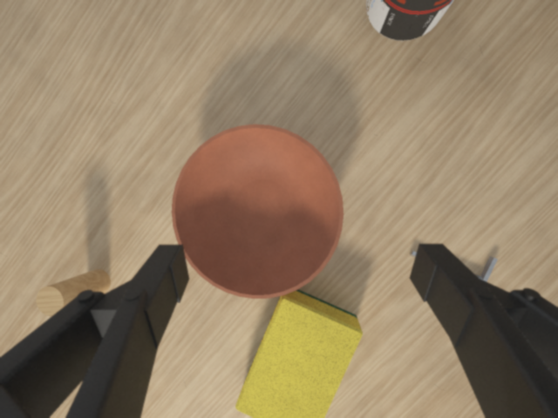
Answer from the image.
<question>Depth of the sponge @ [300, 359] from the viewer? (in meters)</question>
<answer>~0.241 meters</answer>
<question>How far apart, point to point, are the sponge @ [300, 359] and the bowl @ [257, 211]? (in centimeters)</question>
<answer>~13.5 centimeters</answer>
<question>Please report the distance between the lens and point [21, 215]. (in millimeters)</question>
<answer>~305 millimeters</answer>
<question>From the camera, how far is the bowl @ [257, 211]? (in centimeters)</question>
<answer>~26.9 centimeters</answer>
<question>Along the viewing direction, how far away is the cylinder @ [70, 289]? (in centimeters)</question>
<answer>~25.0 centimeters</answer>
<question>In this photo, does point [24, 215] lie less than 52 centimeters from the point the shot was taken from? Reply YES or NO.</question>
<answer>YES</answer>
